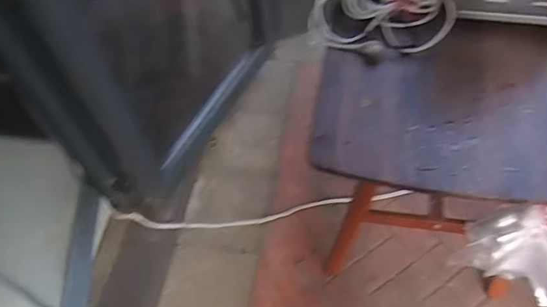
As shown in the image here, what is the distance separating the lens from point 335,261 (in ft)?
4.91

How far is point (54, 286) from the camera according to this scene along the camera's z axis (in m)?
1.36

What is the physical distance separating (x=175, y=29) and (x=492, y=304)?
1.46 metres

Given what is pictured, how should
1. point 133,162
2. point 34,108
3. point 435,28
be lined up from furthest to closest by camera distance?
1. point 133,162
2. point 34,108
3. point 435,28

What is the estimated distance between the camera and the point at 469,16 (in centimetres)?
105.4

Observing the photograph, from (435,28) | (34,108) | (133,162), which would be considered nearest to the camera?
(435,28)

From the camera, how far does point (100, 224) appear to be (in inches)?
62.28

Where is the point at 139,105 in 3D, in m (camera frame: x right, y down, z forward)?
(-0.522, -0.189, 1.902)

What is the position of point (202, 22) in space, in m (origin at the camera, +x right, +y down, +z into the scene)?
(-0.273, -0.509, 1.883)

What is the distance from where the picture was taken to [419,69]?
1025 mm

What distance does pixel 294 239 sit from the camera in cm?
157.0

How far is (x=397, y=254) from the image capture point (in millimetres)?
1550

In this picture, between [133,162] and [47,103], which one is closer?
[47,103]

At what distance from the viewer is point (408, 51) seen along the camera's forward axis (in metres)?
1.06

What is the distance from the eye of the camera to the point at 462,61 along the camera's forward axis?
1023mm

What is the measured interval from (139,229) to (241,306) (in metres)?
0.41

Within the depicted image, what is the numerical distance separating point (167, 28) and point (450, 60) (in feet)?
3.86

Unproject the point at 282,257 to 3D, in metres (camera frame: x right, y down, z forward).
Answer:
(0.029, 0.334, 1.549)

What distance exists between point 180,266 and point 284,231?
0.36 m

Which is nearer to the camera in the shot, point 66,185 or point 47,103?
point 47,103

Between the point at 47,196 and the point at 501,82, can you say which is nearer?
the point at 501,82

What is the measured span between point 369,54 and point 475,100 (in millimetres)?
243

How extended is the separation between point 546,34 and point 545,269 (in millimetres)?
509
